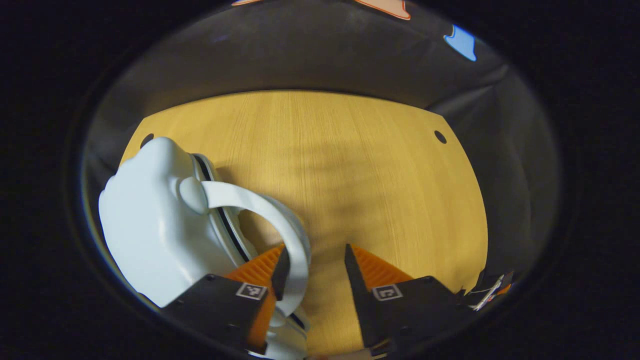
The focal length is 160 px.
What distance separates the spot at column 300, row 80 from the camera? 12.4 in
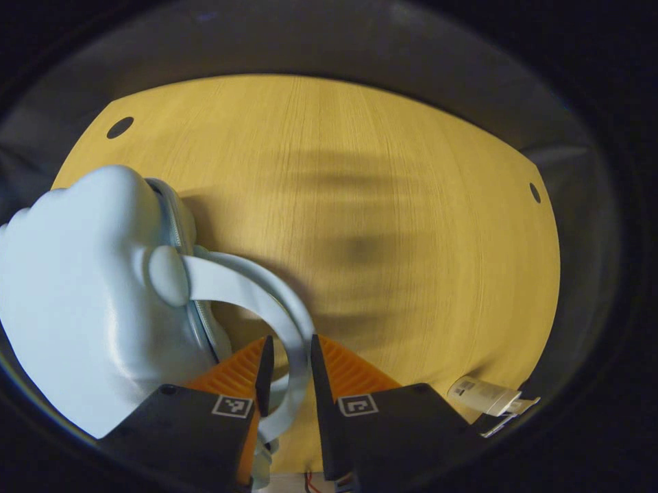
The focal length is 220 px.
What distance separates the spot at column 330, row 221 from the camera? 8.3 in
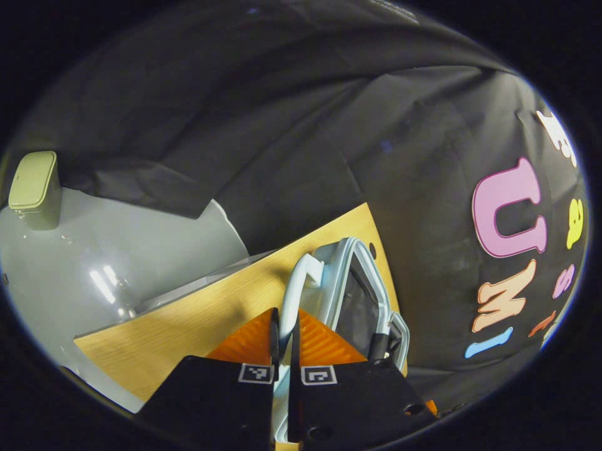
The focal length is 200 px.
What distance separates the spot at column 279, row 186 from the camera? 30.0 in
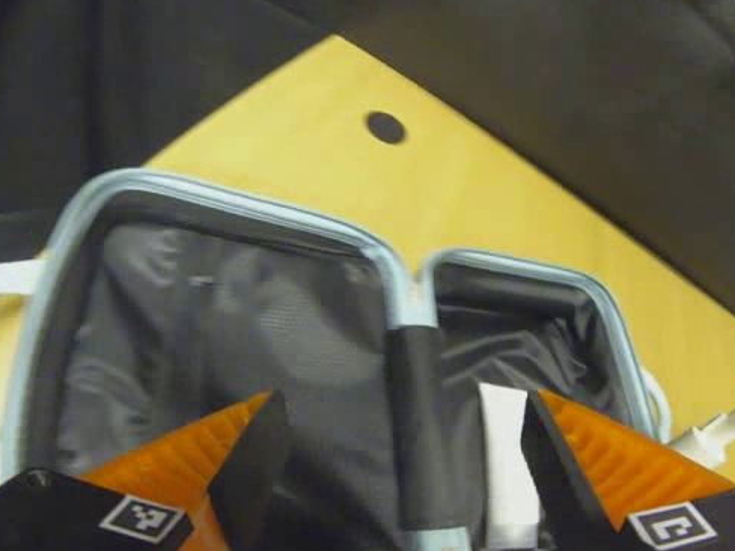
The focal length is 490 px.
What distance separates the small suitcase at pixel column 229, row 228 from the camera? 12.1 in
